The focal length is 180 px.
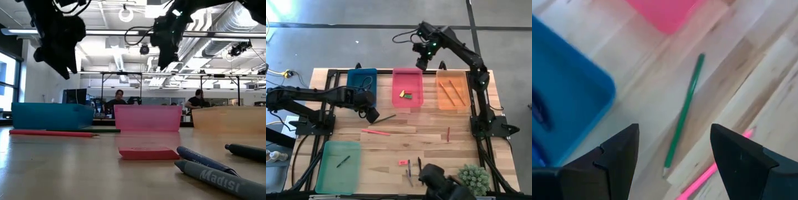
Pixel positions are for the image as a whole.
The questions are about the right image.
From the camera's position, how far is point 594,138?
22.5 cm

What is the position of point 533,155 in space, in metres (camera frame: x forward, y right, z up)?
(0.209, -0.157, -0.067)

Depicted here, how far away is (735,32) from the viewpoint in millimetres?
269

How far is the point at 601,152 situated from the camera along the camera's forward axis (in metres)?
0.068

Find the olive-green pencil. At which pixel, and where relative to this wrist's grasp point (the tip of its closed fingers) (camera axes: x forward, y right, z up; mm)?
(684, 114), offset (133, 17, 1)

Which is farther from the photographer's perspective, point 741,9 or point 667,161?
point 741,9

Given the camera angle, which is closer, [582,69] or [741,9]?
[582,69]

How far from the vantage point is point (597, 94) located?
23.0 centimetres

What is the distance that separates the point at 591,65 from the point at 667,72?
103mm

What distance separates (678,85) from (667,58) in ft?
0.137

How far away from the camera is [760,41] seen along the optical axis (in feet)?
0.898

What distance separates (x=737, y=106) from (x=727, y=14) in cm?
13.9

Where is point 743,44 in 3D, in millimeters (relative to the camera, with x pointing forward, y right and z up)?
(269, 117, 83)

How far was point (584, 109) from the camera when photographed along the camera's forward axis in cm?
22.6

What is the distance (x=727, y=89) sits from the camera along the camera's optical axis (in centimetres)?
25.7

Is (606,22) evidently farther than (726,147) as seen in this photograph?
Yes

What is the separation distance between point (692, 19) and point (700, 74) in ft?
0.268

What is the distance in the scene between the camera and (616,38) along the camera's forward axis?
24.3 centimetres
